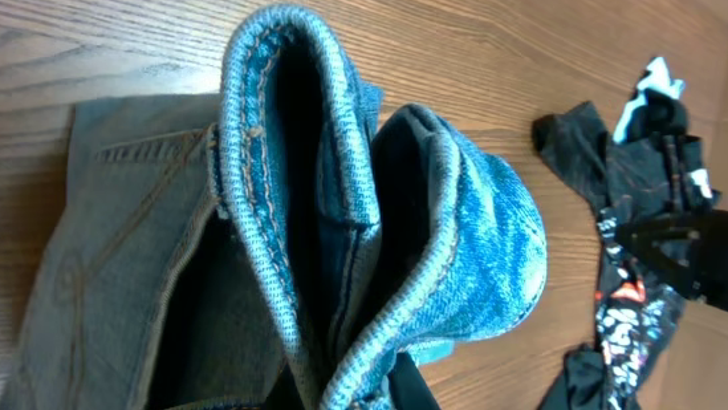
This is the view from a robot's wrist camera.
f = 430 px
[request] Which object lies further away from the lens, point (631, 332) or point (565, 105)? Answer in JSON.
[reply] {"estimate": "point (631, 332)"}
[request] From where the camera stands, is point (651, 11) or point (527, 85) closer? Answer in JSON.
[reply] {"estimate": "point (527, 85)"}
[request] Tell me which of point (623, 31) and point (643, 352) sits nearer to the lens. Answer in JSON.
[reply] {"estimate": "point (623, 31)"}
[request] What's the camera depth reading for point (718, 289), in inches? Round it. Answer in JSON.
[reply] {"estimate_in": 12}
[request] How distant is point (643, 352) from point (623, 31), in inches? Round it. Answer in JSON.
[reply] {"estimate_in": 21}
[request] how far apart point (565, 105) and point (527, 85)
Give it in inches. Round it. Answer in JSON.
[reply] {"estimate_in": 3}
